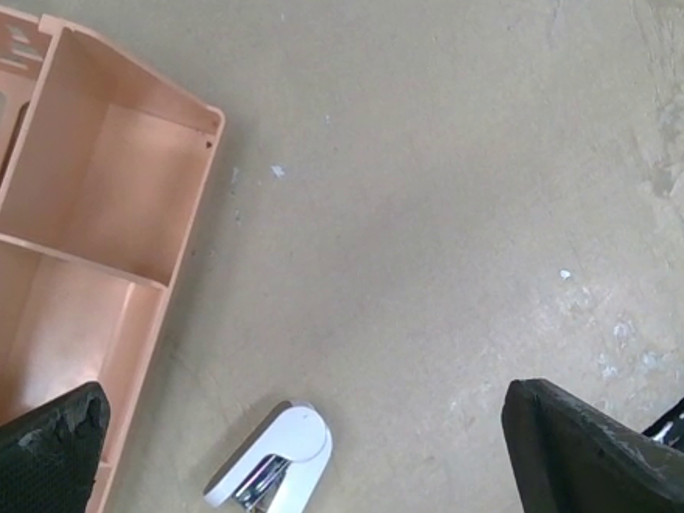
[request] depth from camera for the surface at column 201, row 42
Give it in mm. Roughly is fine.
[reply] 346
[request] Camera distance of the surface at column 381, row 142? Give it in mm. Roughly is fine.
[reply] 355
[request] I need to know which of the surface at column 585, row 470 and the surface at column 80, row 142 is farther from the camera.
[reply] surface at column 80, row 142
